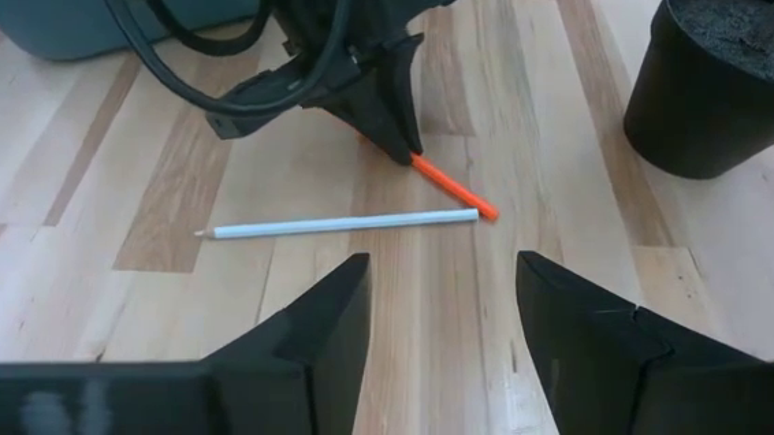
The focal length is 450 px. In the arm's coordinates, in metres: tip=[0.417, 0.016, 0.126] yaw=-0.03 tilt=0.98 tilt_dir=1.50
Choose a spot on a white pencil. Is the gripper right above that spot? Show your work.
White pencil: pixel (339, 223)
Spot straight below the gripper: (403, 391)
Offset right in the image ≈ -0.041 m
Offset up in the image ≈ 0.096 m
Image right, in the arm's axes = (cos(yaw), sin(yaw)) = (cos(-0.03), sin(-0.03)) = (1.000, -0.030)
Image up, in the arm's axes = (-sin(yaw), cos(yaw)) = (0.030, 1.000)
Move = offset right * image right + offset up * image up = -0.041 * (1.000, -0.030) + 0.096 * (0.030, 1.000) = (-0.038, 0.097) m
New position = tip + move = (0.417, 0.016) + (-0.038, 0.097) = (0.379, 0.113) m
Length of the move = sqrt((-0.038)^2 + 0.097^2) = 0.104 m
Lined up (within 0.02 m)? 0.104 >= 0.02, so no
